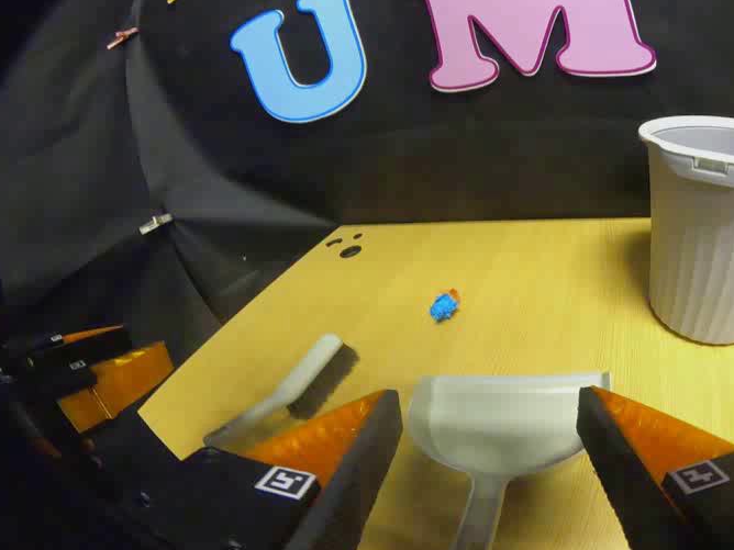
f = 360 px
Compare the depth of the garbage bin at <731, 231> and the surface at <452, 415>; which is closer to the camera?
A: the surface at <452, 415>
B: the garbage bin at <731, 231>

B

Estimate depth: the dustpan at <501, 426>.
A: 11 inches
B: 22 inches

A

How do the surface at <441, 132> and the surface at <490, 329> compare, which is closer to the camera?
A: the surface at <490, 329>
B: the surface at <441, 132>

A

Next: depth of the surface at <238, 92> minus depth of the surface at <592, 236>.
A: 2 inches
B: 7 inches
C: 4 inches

B

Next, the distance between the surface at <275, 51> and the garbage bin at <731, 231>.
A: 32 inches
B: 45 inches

A

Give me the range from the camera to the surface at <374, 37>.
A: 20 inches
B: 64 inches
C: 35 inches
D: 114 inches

A

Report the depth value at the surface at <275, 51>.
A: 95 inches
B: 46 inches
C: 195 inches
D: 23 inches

D

